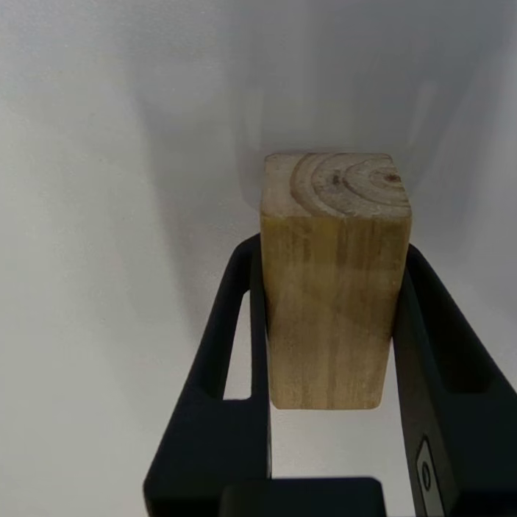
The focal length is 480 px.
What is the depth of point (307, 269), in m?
0.094
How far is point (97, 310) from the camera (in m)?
0.148
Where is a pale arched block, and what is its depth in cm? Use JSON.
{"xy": [335, 294], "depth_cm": 9.8}
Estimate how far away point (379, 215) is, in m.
0.088
